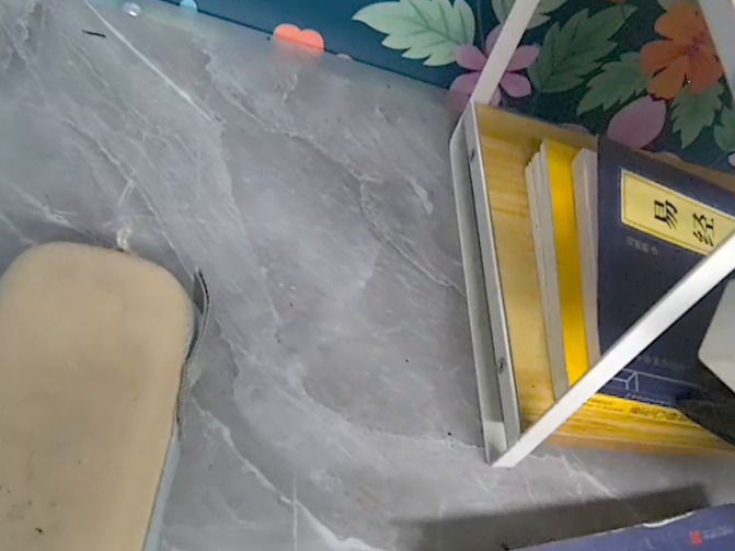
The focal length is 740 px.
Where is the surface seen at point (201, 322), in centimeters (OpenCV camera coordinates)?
(-7.3, 2.1, 33.6)

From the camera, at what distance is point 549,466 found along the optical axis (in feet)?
1.204

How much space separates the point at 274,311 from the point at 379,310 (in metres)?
0.055

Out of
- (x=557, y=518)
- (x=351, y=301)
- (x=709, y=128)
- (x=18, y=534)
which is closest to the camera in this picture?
(x=18, y=534)

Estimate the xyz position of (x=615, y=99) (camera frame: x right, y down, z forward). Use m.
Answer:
(0.181, -0.118, 0.536)

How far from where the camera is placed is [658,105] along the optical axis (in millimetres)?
541

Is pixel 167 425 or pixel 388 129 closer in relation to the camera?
pixel 167 425

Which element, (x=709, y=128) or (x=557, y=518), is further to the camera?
(x=709, y=128)

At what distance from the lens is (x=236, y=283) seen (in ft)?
1.208

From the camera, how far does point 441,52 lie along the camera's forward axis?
50.8 cm

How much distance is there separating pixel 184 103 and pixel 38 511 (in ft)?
0.778

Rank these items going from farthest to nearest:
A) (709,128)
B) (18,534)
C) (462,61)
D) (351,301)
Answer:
(709,128) > (462,61) > (351,301) > (18,534)

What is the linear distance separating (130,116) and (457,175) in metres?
0.183

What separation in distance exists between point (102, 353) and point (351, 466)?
4.64 inches

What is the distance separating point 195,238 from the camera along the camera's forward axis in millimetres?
375

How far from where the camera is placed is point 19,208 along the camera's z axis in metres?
0.354

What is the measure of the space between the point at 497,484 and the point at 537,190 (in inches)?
5.99

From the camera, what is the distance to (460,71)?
1.701ft

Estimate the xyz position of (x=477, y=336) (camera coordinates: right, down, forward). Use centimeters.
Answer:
(5.9, 3.2, 39.1)

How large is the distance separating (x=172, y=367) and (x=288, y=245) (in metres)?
0.115

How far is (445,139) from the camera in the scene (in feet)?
1.558

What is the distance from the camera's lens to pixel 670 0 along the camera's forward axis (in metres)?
0.482

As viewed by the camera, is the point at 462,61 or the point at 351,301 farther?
the point at 462,61
